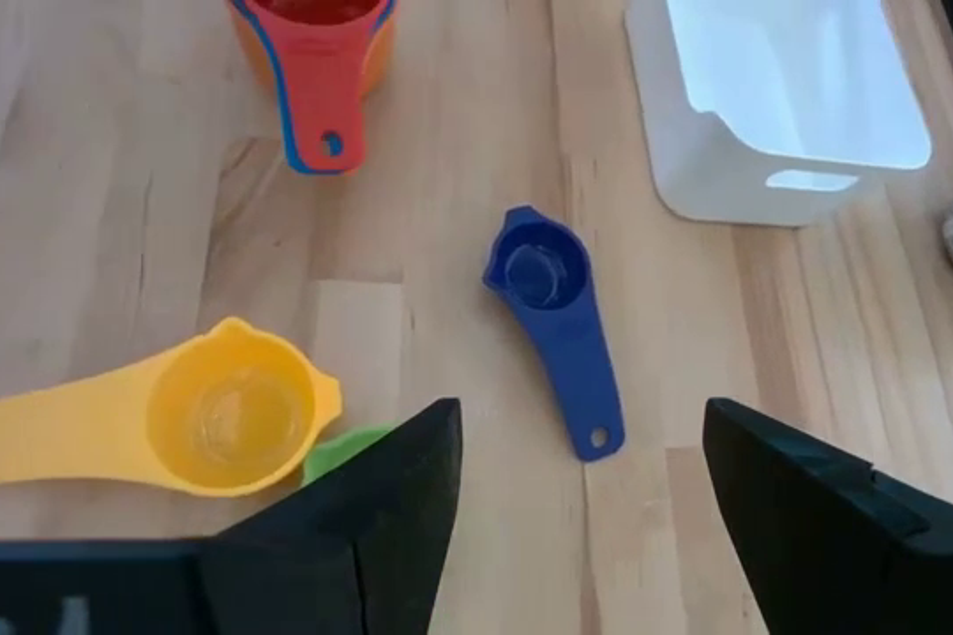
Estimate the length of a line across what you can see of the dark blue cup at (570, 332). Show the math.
Actual size ≈ 13.3 cm
Opposite edges: (507, 211), (624, 435)
Size in pixels = √((624 - 507)² + (435 - 211)²) = 253 px
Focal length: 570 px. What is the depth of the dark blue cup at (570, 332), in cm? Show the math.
Depth = focal length · actual size / size in pixels = 570 · 13.3 / 253 = 30.0 cm
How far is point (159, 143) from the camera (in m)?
0.286
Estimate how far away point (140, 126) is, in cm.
28.7
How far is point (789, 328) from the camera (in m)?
0.362
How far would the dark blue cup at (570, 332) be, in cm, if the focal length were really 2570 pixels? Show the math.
Depth = focal length · actual size / size in pixels = 2570 · 13.3 / 253 = 135.1 cm
